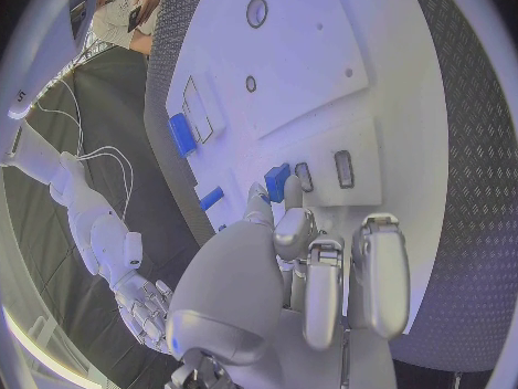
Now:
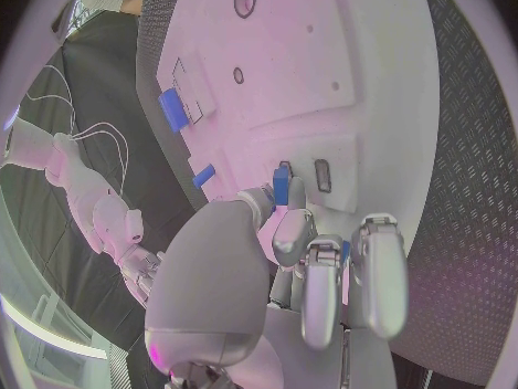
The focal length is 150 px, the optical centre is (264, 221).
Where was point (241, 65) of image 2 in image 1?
[253, 73]
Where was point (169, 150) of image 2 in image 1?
[175, 183]
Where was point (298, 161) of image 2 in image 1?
[316, 160]
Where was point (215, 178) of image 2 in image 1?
[223, 201]
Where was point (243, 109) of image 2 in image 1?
[255, 117]
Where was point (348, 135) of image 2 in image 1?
[365, 120]
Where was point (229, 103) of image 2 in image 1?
[240, 115]
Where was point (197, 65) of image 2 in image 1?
[207, 83]
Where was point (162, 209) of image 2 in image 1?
[166, 246]
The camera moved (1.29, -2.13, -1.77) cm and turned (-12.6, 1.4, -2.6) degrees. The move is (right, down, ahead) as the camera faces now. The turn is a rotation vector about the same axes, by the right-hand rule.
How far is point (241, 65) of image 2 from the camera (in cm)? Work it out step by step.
Same point in image 1: (253, 73)
Lens distortion: too large to triangulate
Depth by eye ≈ 10.1 cm
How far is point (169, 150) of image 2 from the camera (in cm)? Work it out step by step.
Same point in image 1: (175, 183)
Lens distortion: too large to triangulate
Depth by eye ≈ 44.0 cm
